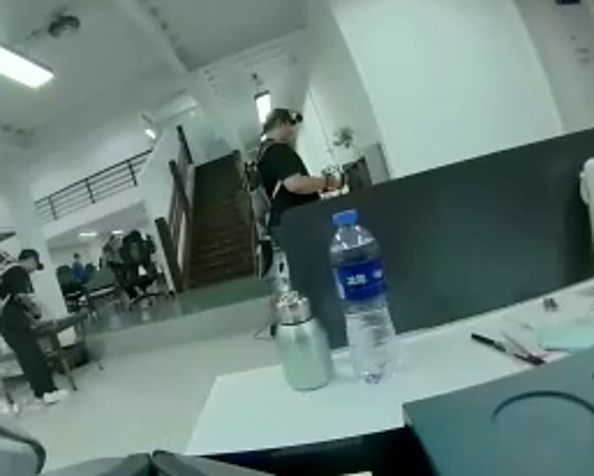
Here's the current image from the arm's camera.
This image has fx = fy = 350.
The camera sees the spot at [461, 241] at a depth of 57.9 cm.
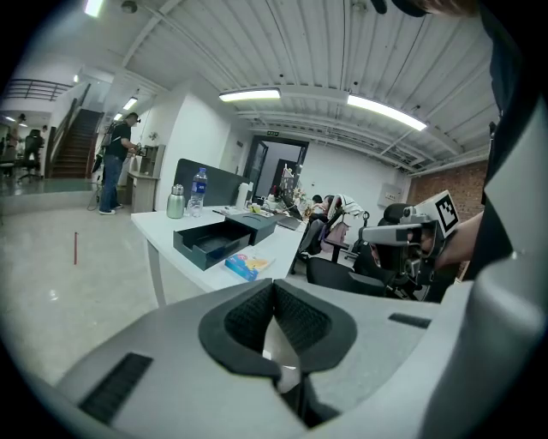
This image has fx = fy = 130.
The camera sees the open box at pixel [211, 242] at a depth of 38.9 cm.
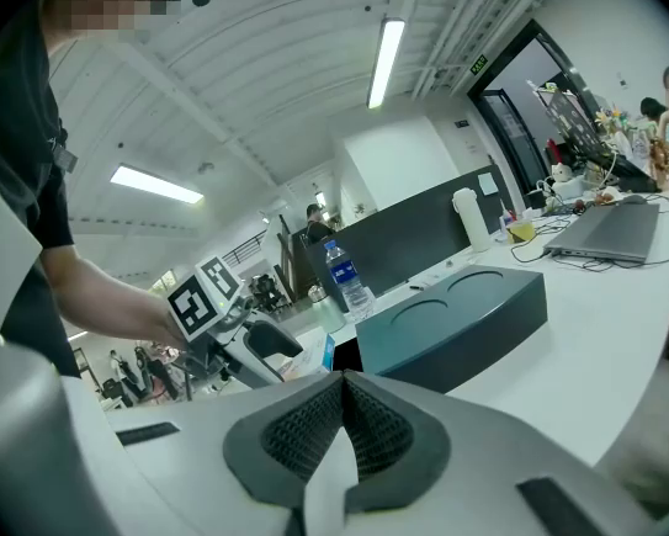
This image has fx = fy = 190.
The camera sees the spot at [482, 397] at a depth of 13.2 cm.
